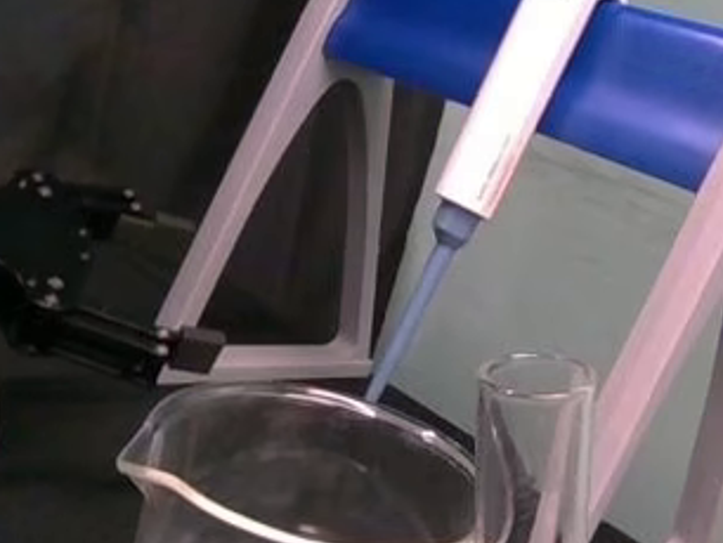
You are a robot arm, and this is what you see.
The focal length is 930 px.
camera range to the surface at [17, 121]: 82.2 centimeters
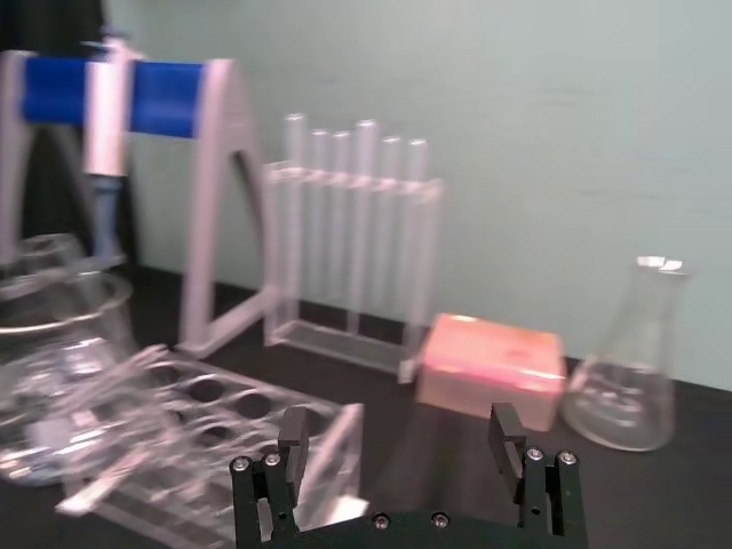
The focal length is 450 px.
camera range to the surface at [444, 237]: 80.6 centimeters
